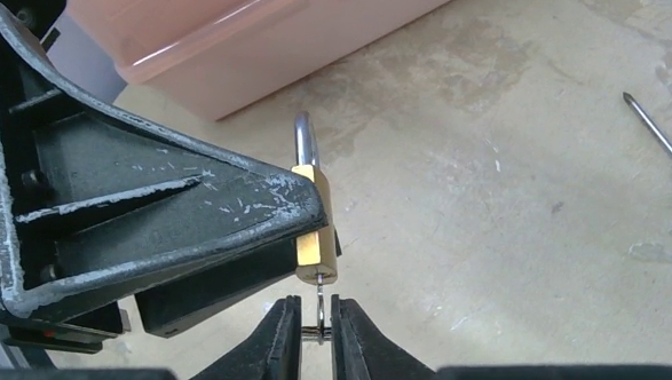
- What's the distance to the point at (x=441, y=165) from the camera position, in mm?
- 398 millimetres.
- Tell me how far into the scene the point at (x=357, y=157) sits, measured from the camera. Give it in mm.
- 429 millimetres.
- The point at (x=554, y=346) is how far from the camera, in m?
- 0.320 metres.
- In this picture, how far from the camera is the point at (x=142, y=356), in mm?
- 433 millimetres.
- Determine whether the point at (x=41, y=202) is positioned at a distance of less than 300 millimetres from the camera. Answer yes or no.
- Yes.
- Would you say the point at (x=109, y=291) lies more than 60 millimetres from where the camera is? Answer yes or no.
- Yes.
